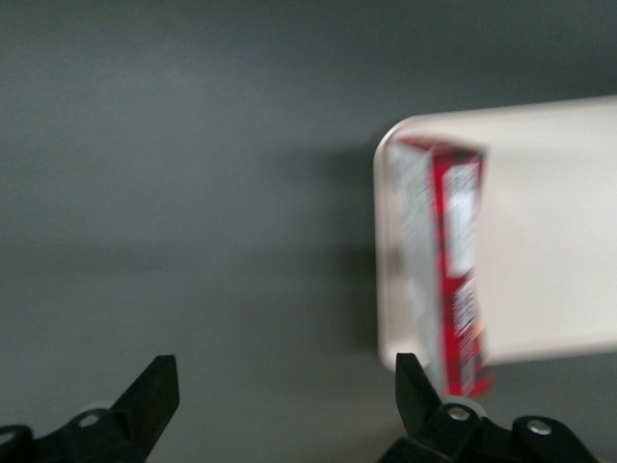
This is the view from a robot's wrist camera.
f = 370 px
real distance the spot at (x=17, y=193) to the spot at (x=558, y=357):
59.0 centimetres
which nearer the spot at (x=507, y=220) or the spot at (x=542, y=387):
the spot at (x=507, y=220)
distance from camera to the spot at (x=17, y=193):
33.5 centimetres
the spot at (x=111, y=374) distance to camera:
40.5 centimetres
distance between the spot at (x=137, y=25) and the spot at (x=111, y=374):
34.6 centimetres
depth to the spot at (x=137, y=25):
29.6 centimetres
